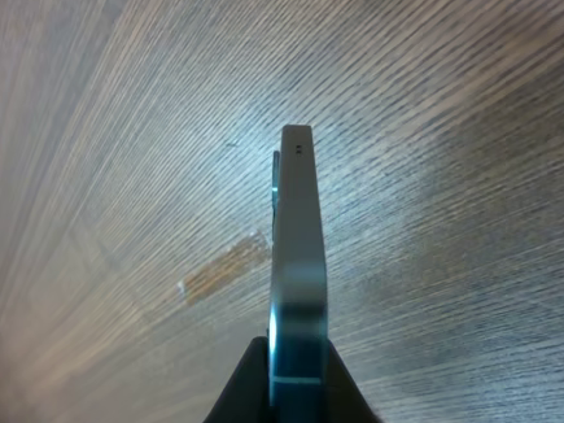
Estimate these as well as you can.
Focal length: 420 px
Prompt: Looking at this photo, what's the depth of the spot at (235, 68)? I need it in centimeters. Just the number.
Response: 19.6

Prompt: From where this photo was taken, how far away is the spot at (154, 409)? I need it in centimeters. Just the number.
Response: 34.4

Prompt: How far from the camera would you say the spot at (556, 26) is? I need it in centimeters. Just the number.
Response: 11.9

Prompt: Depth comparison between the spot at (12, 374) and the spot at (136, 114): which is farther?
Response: spot at (12, 374)

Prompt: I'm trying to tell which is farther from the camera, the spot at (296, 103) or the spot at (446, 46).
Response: spot at (296, 103)

